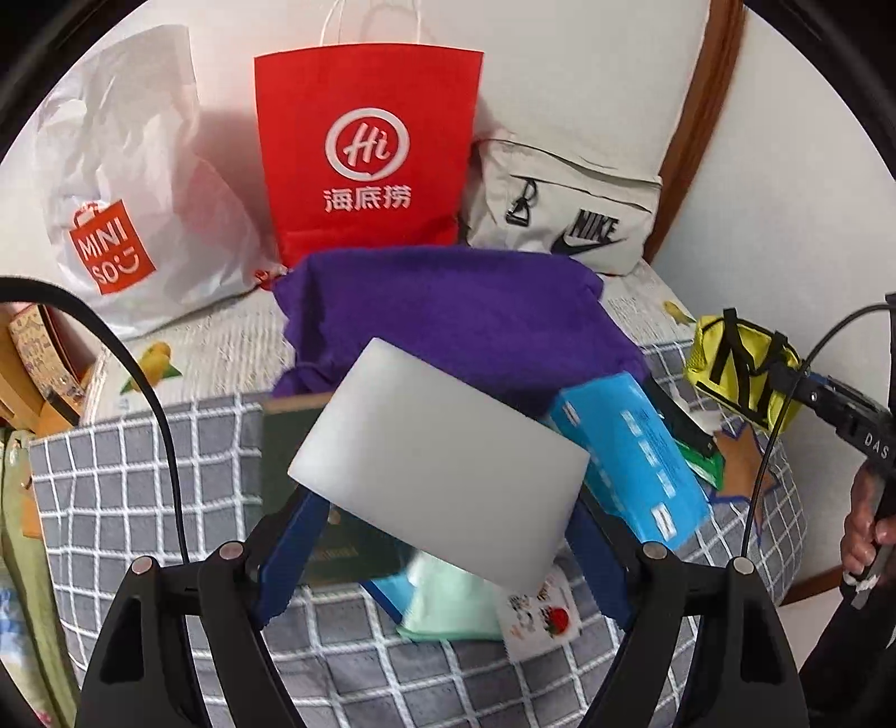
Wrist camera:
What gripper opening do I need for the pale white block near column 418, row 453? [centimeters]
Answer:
4.7 cm or so.
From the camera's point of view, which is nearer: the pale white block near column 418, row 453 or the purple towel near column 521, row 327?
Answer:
The pale white block is closest.
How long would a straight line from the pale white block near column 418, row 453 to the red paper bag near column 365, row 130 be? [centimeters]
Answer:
It comes to 33.4 cm.
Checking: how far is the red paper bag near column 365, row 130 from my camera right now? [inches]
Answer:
It's roughly 10.5 in from the lens.
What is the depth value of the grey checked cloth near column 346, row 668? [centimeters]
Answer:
Its depth is about 16.4 cm.
